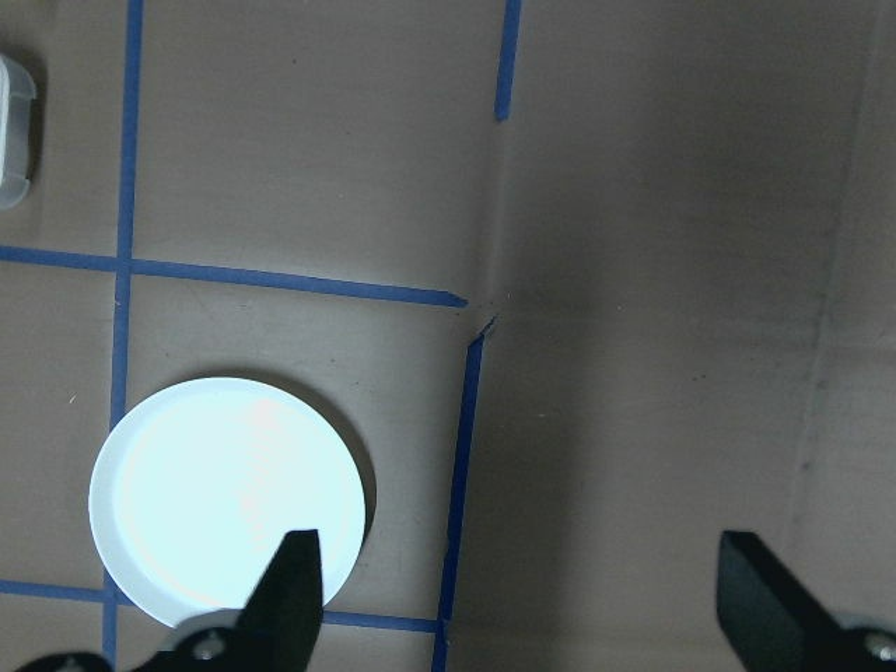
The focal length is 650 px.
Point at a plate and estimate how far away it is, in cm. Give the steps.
Position in the image: (219, 465)
Edges: (89, 517), (359, 476)
Size in the image = √((359 − 89)² + (517 − 476)²) = 273 px
True size ≈ 18.4 cm
Depth = focal length × true size ÷ size in the image = 650 × 18.4 ÷ 273 = 43.8 cm
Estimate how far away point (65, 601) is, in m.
0.459
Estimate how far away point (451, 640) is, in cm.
46.6
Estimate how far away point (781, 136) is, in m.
0.423
